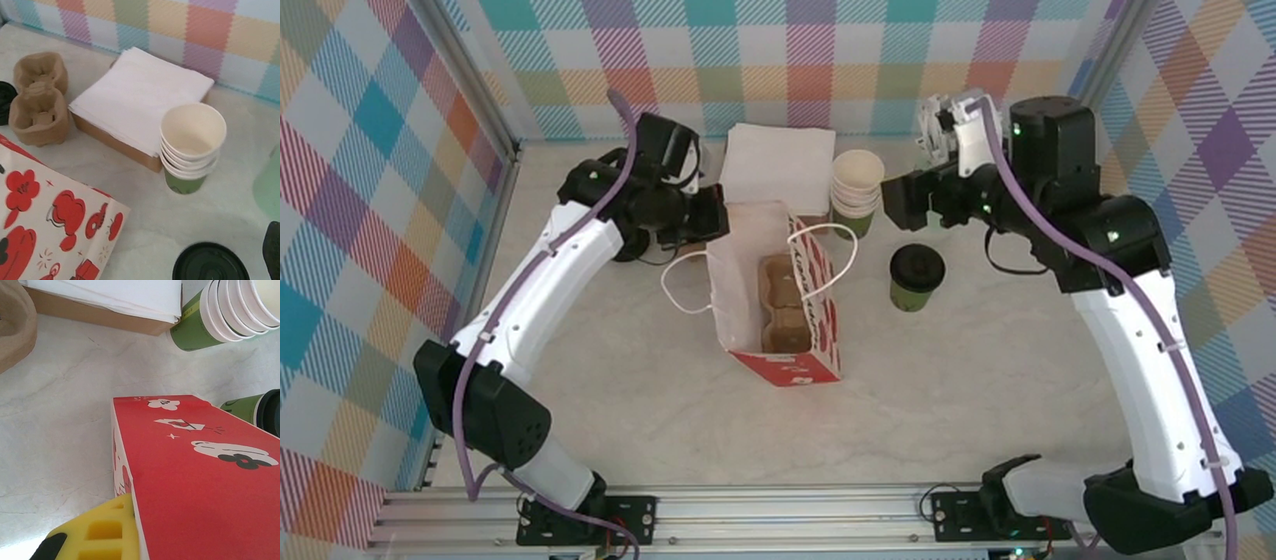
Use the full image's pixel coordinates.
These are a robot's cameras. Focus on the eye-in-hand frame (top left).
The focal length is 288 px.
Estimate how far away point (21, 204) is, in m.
0.27
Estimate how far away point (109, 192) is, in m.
0.53
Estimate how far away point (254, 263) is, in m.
0.44
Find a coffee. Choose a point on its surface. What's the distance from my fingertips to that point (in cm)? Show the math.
Where the fingertips would meet: at (122, 238), depth: about 9.3 cm
Coffee: at (211, 273), depth: about 33.4 cm
Forward = object depth - fingertip depth = 33.4 - 9.3 = 24.1 cm
Right of the fingertips: about 10.8 cm
Down from the fingertips: about 13.3 cm
Straight-line distance = sqrt(forward^2 + right^2 + down^2) = sqrt(24.1^2 + 10.8^2 + 13.3^2) = 29.6 cm
